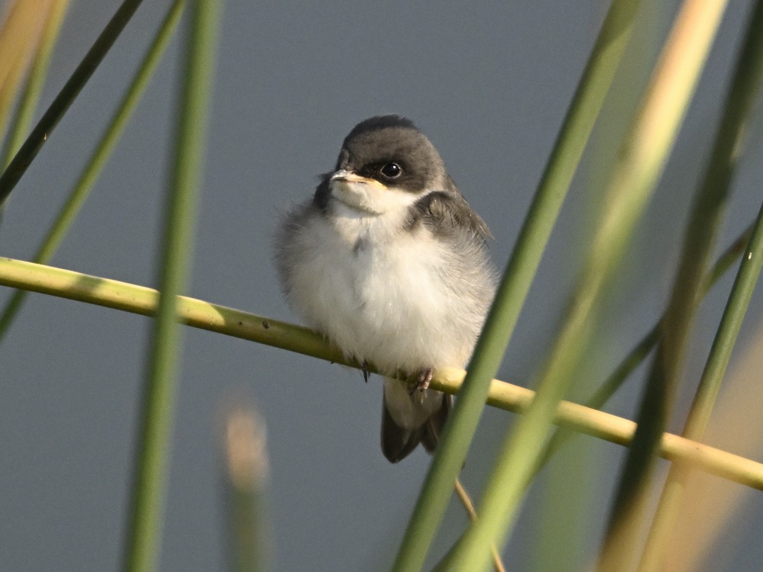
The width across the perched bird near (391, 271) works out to 6.1 centimetres.
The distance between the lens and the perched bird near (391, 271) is 43.3 centimetres.
